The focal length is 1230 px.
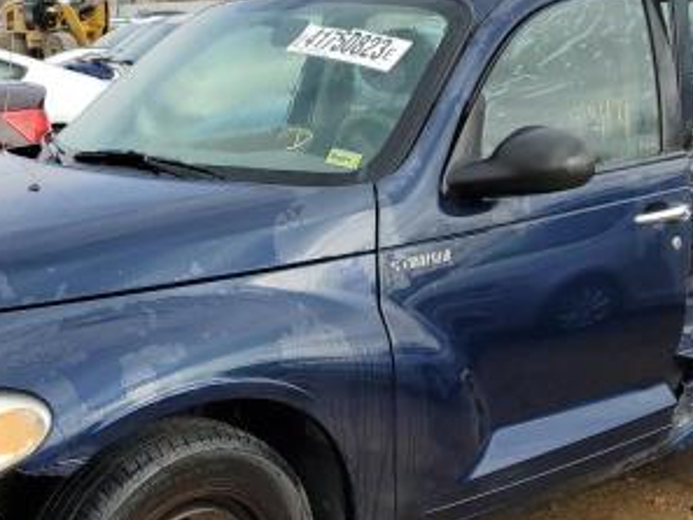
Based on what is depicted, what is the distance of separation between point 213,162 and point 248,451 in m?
0.85

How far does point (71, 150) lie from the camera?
348 cm

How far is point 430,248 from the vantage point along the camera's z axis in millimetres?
2994

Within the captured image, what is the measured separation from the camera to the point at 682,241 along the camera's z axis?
3.62 meters

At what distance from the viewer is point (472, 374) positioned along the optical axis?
121 inches

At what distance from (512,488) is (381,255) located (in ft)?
2.55

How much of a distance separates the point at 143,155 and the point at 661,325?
5.06 ft

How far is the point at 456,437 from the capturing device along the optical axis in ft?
10.0

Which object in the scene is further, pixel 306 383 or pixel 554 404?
pixel 554 404

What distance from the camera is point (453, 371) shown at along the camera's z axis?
3014mm

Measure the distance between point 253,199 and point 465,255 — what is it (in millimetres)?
569

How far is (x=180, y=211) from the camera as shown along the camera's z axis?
2748 mm

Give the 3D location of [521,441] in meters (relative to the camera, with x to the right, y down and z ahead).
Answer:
(0.46, 0.48, 3.24)

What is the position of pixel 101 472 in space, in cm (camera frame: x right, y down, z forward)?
(-50, 43, 244)

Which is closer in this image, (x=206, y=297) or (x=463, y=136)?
(x=206, y=297)

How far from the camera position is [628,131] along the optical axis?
11.8ft

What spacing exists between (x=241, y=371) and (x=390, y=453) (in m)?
0.51

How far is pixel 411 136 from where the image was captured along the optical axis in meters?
3.06

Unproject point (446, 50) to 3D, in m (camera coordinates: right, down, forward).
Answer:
(0.25, -0.53, 3.21)

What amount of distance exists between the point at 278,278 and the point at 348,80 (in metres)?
0.75

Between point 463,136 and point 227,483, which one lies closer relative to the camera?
point 227,483

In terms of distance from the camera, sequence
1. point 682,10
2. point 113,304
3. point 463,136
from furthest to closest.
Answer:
point 682,10, point 463,136, point 113,304

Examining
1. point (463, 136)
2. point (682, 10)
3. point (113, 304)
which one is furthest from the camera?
point (682, 10)
